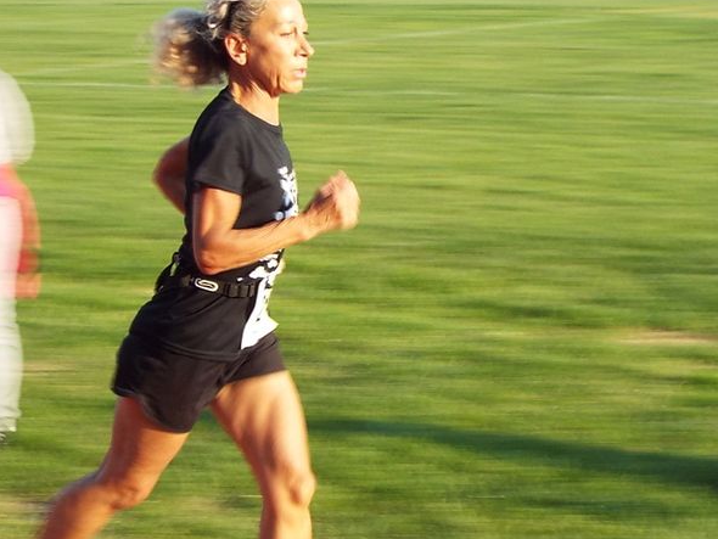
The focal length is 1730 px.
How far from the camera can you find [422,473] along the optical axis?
5.94 m

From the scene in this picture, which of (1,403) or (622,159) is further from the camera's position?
(622,159)

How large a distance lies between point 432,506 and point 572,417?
120 cm

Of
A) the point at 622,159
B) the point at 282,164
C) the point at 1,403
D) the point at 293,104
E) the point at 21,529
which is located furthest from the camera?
the point at 293,104

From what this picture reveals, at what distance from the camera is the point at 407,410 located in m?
6.79

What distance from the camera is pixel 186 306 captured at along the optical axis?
3.83 m

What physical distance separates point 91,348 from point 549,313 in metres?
2.21

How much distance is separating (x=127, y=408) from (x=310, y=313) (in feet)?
15.1

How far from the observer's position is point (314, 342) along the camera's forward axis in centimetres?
794

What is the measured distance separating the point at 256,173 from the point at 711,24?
2750 centimetres

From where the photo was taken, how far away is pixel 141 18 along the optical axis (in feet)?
114

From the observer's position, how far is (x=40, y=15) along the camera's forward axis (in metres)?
36.0

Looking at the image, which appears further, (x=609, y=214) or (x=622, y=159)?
(x=622, y=159)

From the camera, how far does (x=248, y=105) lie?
381 cm

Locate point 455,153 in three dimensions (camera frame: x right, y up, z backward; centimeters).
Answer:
(81, 97, -1454)

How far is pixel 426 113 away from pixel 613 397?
11.0 meters

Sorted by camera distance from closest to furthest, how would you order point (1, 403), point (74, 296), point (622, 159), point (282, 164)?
point (282, 164) → point (1, 403) → point (74, 296) → point (622, 159)

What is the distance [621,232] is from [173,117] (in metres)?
7.74

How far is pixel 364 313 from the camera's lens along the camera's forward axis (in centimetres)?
855

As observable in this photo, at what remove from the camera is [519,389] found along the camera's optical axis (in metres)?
7.05

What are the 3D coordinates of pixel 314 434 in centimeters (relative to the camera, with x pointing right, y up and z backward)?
(-17, -62, -648)

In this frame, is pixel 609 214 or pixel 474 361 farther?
pixel 609 214

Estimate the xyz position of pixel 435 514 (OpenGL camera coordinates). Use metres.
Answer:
(0.24, -0.78, -5.52)
